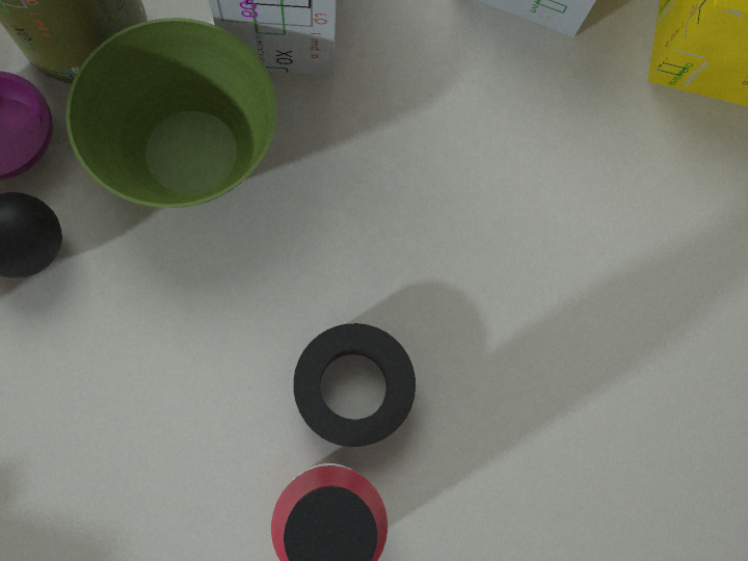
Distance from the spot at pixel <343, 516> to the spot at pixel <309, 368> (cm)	11
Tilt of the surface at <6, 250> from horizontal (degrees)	39
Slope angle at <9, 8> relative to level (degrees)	90
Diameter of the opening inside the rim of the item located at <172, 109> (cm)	9
